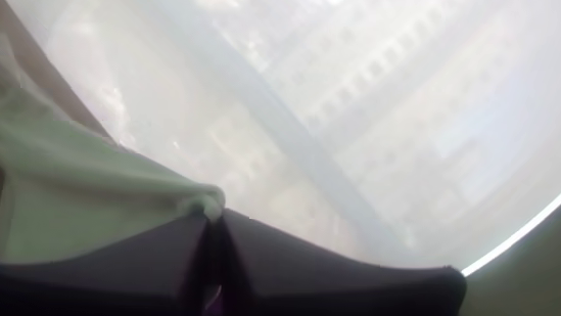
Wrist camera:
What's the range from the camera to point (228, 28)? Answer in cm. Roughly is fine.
It's about 69 cm away.
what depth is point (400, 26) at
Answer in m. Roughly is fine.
Its depth is about 0.63 m.
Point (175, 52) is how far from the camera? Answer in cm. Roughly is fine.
I'd estimate 72 cm.
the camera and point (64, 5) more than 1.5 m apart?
no
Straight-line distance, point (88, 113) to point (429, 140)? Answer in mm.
Roughly 676 mm.
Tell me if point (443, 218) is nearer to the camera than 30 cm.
no
